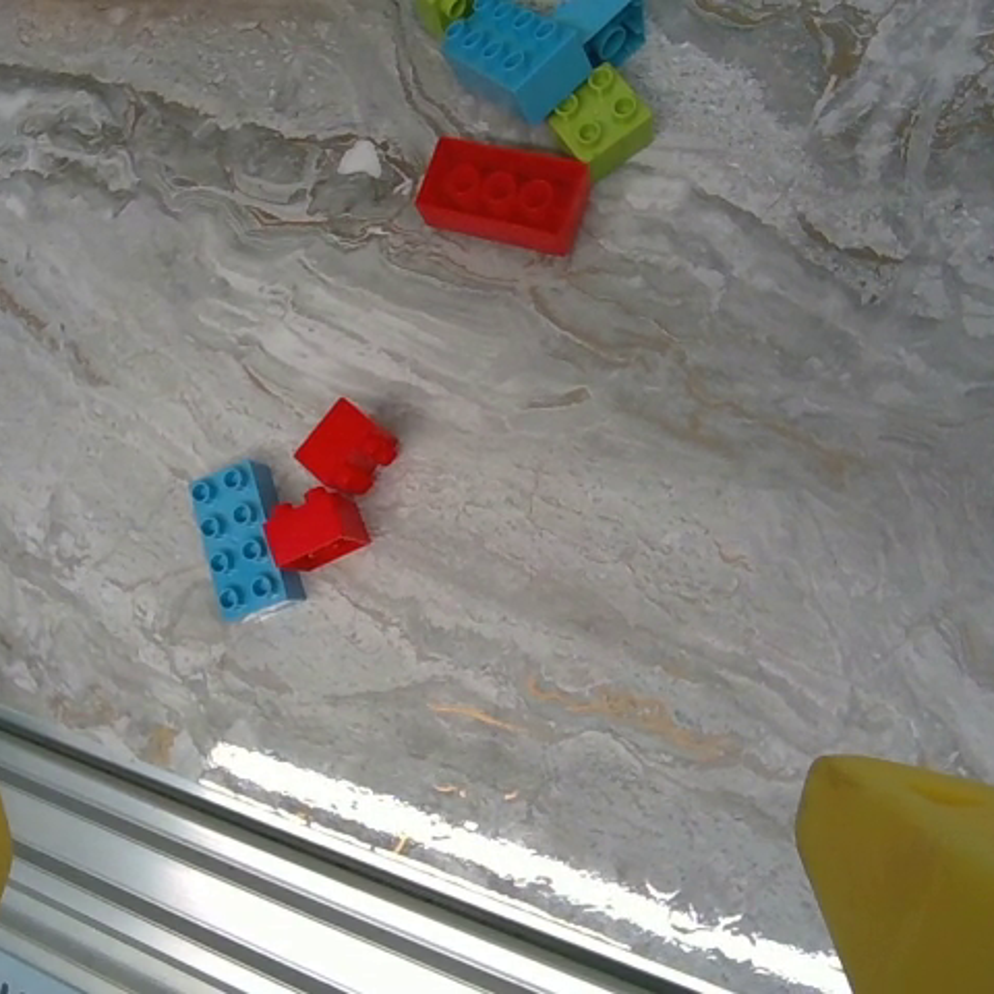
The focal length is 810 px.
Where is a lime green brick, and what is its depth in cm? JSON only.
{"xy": [601, 123], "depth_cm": 31.7}
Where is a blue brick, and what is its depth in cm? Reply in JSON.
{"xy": [232, 498], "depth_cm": 34.7}
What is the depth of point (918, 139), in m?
0.297
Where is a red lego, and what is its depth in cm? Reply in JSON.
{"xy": [489, 191], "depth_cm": 32.5}
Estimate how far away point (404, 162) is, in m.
0.363
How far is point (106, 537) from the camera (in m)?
0.387
